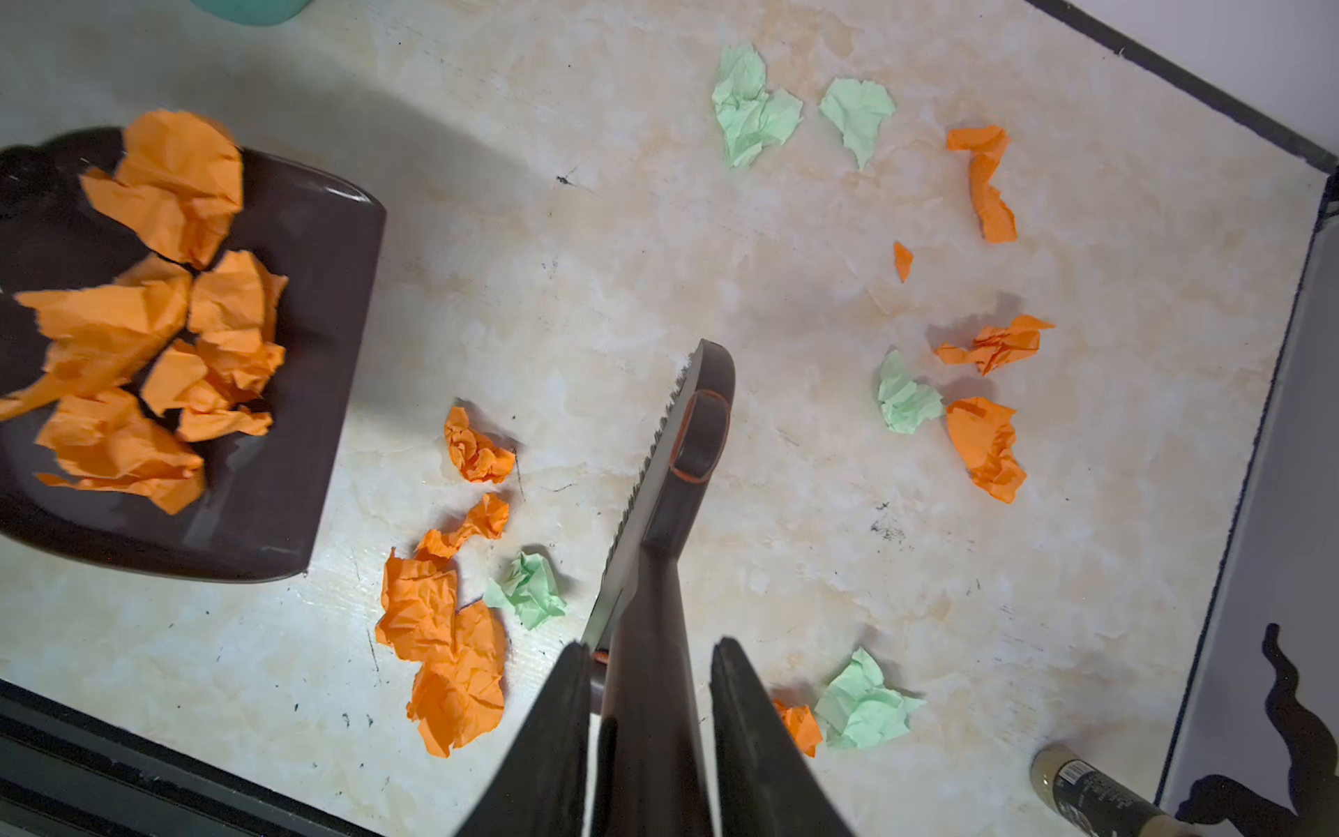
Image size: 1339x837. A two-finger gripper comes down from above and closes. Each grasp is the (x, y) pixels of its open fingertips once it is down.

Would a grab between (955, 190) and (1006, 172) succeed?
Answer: Yes

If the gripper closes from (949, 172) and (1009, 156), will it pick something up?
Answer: Yes

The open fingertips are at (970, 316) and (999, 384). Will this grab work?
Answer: Yes

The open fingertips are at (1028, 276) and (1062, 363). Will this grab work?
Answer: No

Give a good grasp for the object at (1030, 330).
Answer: [[967, 317], [992, 386]]

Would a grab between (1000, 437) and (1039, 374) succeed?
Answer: No

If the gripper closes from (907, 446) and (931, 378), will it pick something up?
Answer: Yes

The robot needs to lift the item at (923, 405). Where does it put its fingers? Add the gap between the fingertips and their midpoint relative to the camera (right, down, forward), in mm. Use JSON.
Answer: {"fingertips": [[937, 454], [975, 386]], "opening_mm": 56, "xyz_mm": [222, 15, 340]}

